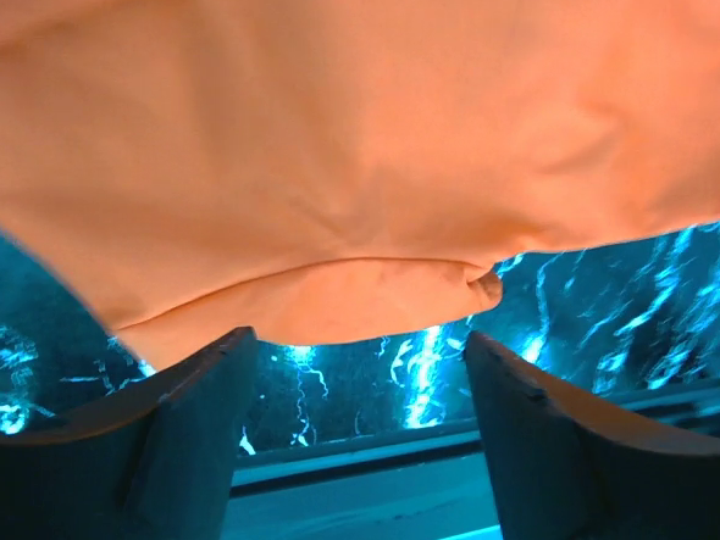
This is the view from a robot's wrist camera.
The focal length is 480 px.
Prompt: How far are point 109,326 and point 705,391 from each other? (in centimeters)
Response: About 48.2cm

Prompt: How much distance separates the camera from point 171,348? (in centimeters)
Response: About 21.1cm

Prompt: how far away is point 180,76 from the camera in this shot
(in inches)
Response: About 6.9in

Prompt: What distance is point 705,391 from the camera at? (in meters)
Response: About 0.421m

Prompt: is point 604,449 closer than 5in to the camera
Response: Yes

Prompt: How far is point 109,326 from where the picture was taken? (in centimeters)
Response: About 20.0cm

